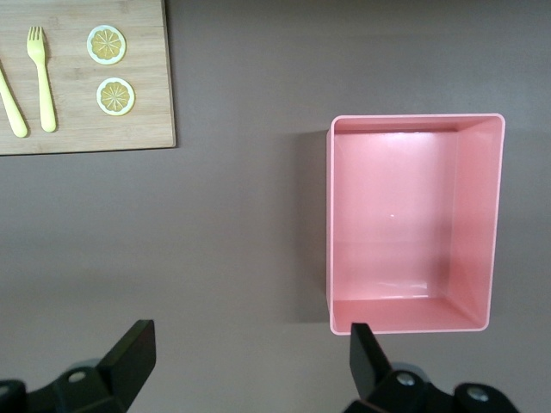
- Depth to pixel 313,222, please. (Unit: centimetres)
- Roughly 57.5 centimetres.
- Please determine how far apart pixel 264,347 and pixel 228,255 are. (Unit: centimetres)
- Roughly 18.4 centimetres.
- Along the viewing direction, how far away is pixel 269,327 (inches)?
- Roughly 23.8 inches.
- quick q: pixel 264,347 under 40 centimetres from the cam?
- No.
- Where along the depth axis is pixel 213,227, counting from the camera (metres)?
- Roughly 0.575 metres.
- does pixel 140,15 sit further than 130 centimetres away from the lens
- No.
